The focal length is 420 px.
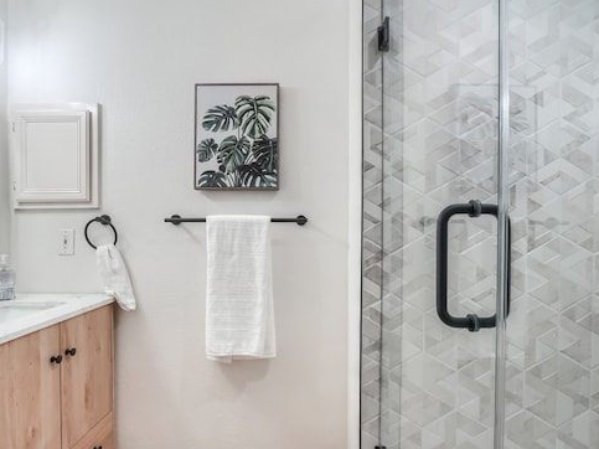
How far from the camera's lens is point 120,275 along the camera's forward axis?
1.89 meters

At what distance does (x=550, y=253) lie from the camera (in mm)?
849

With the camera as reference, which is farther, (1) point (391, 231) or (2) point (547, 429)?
(1) point (391, 231)

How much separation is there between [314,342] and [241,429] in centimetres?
52

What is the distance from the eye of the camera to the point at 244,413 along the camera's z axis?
75.9 inches

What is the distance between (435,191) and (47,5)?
194cm

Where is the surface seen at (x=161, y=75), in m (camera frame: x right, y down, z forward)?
(-0.63, -0.68, 1.96)

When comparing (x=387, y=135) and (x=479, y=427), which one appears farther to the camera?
(x=387, y=135)

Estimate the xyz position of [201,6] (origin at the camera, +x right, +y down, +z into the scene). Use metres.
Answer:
(-0.45, -0.99, 1.97)

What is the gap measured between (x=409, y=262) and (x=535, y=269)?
46 centimetres

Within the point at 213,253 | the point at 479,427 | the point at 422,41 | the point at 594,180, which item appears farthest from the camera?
the point at 213,253

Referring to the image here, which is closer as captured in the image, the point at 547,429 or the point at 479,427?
the point at 547,429

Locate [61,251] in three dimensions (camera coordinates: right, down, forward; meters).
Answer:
(-1.10, 0.12, 1.94)

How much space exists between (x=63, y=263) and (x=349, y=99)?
151 centimetres

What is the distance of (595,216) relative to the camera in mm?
784

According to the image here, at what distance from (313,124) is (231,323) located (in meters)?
0.97

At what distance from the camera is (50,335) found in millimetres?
1385

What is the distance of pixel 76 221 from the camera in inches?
76.6

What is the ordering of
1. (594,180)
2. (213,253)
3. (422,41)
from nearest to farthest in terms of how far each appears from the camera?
(594,180)
(422,41)
(213,253)

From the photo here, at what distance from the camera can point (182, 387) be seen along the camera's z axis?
1931 millimetres

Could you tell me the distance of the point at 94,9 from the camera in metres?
1.97

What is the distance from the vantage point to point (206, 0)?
1969 mm

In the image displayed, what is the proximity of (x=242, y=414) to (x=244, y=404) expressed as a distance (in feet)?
0.16
